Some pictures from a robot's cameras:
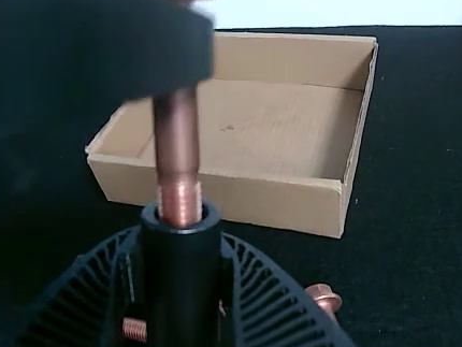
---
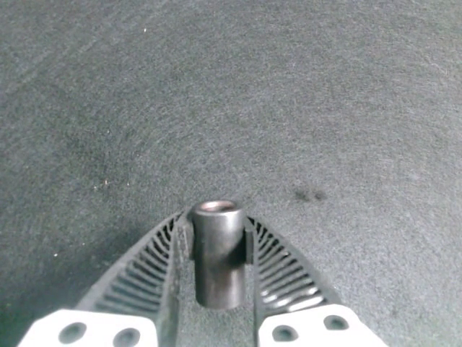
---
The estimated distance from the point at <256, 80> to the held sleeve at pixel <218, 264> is 0.131 m.
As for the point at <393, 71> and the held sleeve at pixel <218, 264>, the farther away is the point at <393, 71>.
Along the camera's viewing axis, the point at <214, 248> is 0.121 m out.
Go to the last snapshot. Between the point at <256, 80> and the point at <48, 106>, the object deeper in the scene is the point at <256, 80>.
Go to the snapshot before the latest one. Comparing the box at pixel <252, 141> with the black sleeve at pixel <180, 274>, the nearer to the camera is the black sleeve.
